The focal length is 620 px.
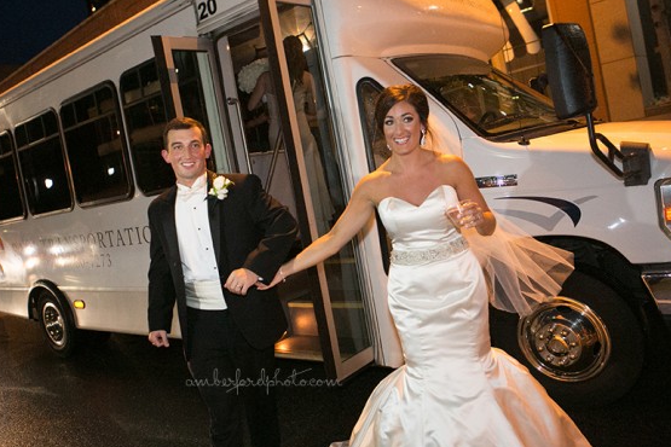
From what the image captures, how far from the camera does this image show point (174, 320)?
5.55m

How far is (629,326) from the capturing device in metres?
3.74

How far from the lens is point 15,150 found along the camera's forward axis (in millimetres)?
7440

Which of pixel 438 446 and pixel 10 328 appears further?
pixel 10 328

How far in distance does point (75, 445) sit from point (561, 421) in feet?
12.1

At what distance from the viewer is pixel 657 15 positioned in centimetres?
841

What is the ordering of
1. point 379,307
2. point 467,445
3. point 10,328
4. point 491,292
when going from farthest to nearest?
point 10,328 > point 379,307 > point 491,292 > point 467,445

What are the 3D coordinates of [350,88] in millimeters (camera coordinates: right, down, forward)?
(95, -888, 4095)

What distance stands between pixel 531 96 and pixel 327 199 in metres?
1.78

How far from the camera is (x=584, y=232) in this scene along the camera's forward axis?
12.1 feet

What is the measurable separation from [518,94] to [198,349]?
9.95 feet

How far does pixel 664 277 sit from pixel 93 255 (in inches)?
210

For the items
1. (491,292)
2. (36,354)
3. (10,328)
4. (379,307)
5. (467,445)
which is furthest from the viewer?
(10,328)

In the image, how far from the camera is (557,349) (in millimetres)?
3922

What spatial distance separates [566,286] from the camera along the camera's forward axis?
3.86 meters

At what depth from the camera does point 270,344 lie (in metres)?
3.43

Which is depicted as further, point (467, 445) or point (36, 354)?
point (36, 354)

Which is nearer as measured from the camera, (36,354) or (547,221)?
(547,221)

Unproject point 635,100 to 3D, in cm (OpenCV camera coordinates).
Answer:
(503, -206, 1052)

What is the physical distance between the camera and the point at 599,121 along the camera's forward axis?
4.50 m

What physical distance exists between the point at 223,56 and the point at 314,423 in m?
2.94

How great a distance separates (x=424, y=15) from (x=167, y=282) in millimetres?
2817

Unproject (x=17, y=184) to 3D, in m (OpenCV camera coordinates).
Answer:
(-3.90, -0.48, 7.55)
